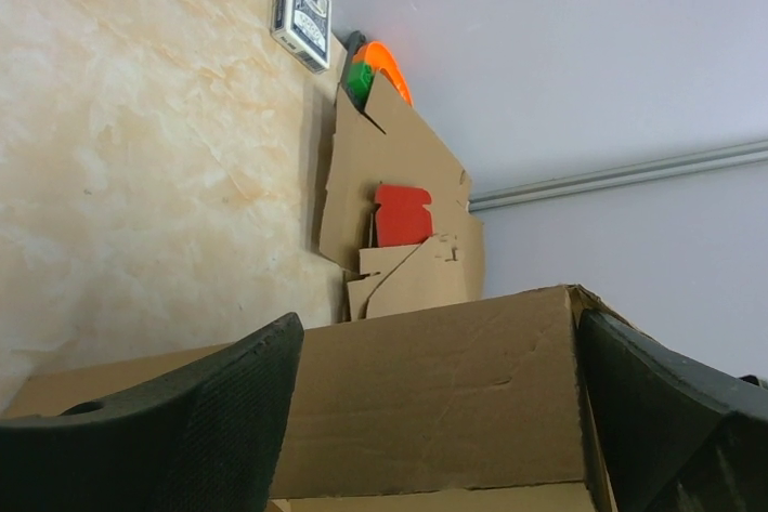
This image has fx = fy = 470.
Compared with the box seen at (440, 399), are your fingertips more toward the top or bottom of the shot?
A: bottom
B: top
B
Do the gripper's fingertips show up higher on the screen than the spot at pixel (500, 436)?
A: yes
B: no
A
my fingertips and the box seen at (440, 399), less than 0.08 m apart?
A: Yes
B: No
A
